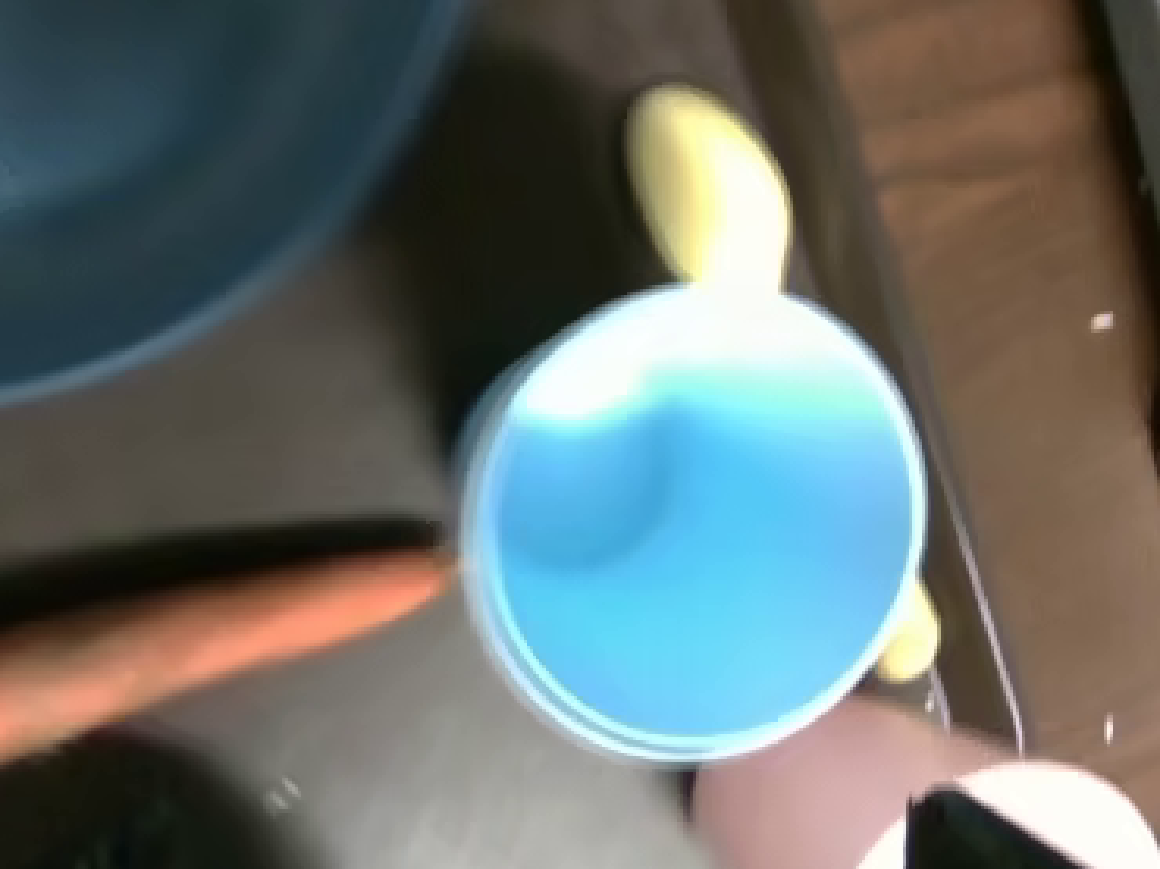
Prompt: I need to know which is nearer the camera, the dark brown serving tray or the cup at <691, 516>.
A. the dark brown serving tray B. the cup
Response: B. the cup

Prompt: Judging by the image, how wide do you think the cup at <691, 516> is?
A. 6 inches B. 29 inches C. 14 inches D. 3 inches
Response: D. 3 inches

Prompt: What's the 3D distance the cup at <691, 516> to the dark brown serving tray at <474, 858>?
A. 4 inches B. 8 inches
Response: A. 4 inches

